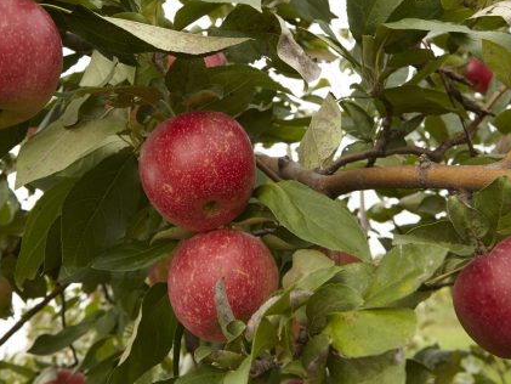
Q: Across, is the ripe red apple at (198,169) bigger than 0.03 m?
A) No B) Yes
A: B
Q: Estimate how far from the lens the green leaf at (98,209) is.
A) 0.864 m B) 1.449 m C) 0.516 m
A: A
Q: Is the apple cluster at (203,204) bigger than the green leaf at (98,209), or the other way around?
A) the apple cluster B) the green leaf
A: A
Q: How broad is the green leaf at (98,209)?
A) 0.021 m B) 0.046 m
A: B
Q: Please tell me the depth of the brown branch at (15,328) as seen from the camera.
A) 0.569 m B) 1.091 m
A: B
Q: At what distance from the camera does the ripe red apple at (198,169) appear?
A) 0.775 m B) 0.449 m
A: A
